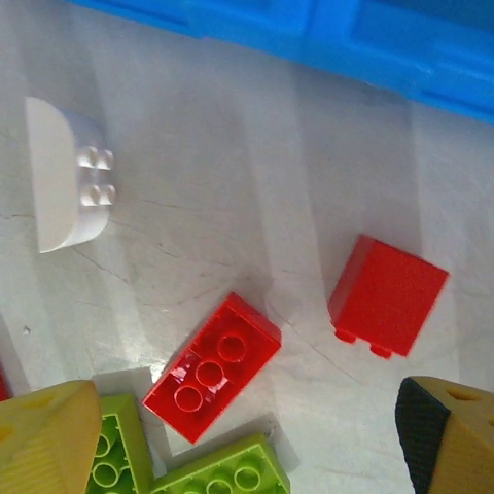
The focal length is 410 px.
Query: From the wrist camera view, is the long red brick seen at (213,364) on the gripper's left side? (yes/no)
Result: Yes.
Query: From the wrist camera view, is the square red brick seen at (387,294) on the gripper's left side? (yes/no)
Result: No.
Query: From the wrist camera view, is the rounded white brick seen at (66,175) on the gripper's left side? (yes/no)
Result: Yes.
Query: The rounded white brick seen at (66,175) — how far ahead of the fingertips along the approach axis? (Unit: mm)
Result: 92
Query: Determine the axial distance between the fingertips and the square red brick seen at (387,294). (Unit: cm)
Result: 6.6
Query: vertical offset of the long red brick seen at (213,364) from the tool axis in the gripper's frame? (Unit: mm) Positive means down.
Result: 54
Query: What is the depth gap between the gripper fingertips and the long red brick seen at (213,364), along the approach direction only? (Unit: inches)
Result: 2.8
